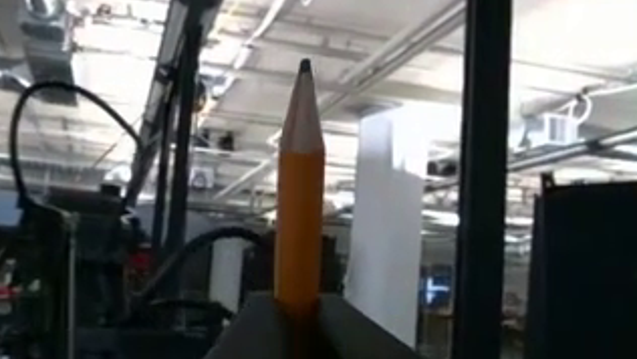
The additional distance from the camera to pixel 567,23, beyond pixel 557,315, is 4.2 ft.
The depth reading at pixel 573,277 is 9.3 ft.
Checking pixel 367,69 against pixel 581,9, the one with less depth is pixel 581,9.
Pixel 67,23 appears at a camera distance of 13.4 ft.
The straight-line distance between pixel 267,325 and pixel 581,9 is 14.1 ft.
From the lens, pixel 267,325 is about 0.3 ft away.
